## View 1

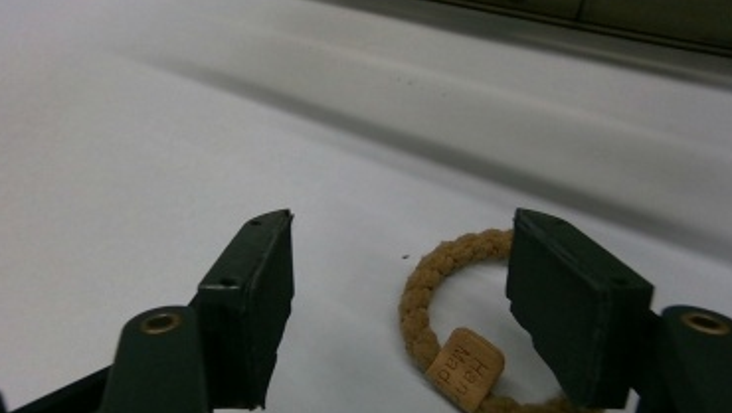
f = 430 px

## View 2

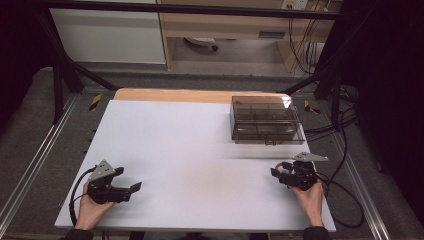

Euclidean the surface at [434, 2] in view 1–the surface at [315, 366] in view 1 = 0.167 m
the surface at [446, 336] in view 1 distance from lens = 0.117 m
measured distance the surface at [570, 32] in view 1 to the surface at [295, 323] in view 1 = 0.157 m
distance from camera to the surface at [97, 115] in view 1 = 0.189 m
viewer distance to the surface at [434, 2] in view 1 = 0.199 m
